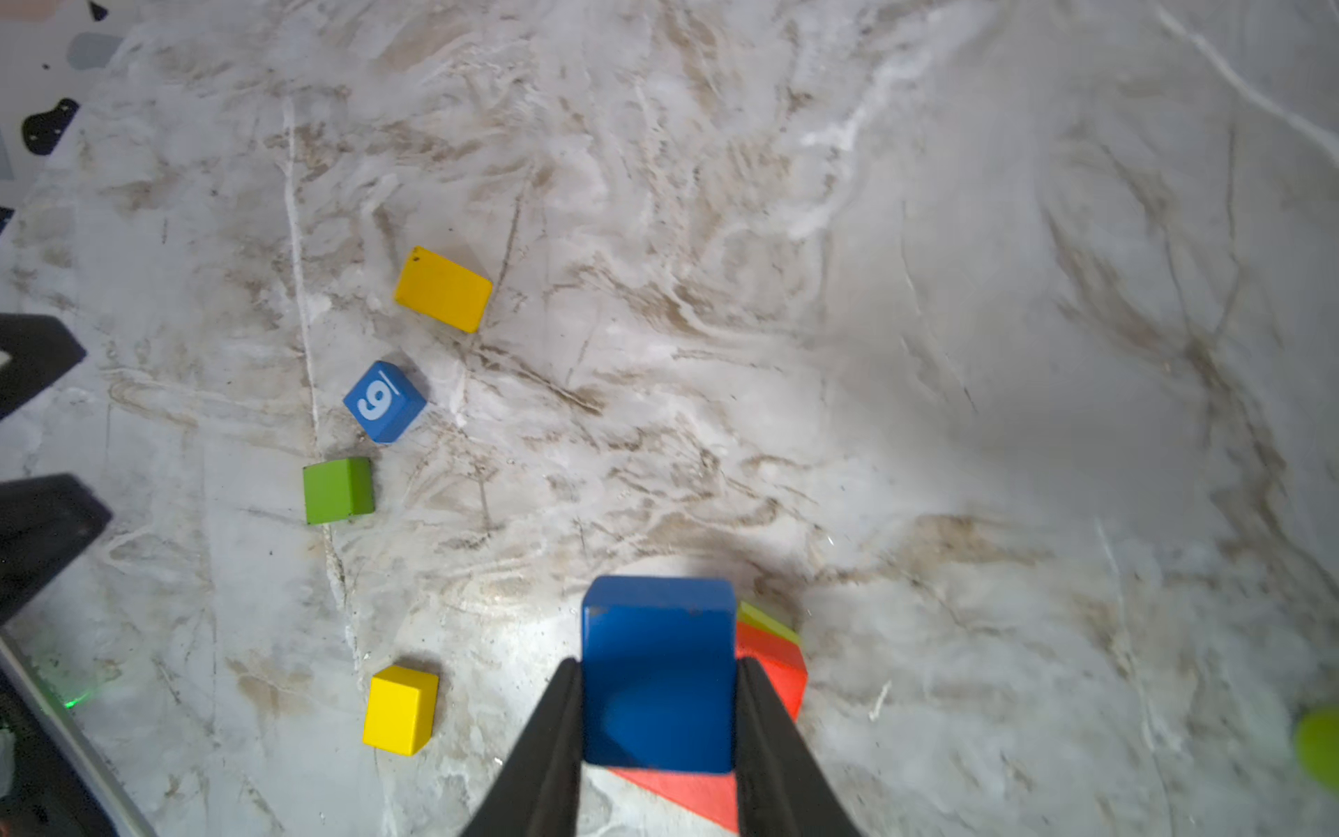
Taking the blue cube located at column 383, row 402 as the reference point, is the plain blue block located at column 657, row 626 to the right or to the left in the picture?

right

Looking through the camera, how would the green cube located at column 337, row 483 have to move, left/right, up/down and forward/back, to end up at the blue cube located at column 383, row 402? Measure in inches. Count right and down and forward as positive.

1.0, -1.6, 0.0

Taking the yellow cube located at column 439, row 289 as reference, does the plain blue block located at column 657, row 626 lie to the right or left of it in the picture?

right

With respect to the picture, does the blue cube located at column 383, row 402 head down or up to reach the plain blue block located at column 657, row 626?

down

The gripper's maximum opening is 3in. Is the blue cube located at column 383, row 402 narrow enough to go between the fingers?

Yes

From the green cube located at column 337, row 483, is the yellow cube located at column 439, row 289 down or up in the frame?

up

